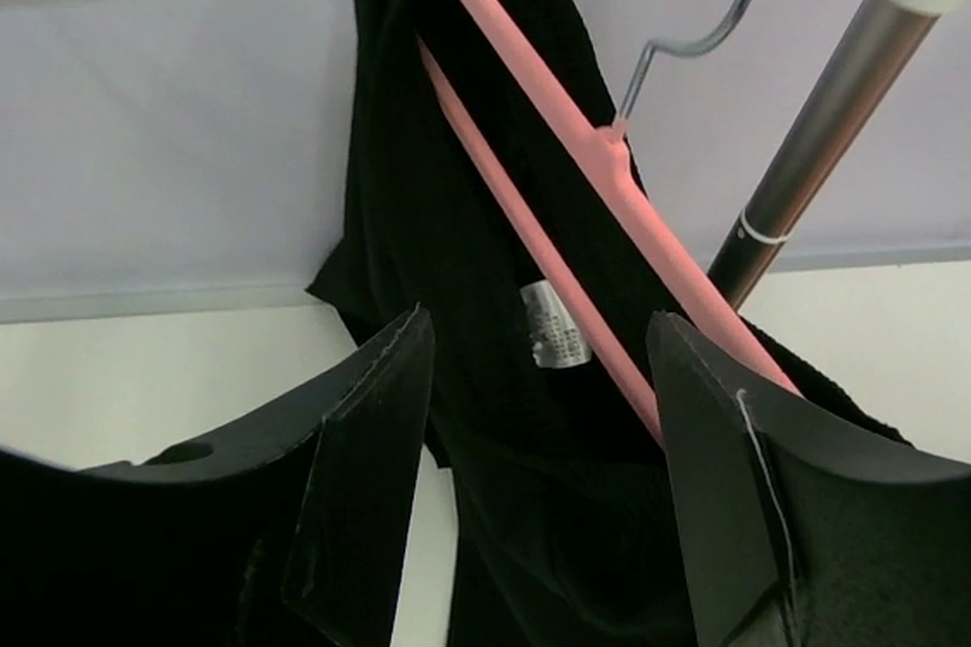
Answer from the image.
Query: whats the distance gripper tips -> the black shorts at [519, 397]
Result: 0.107 meters
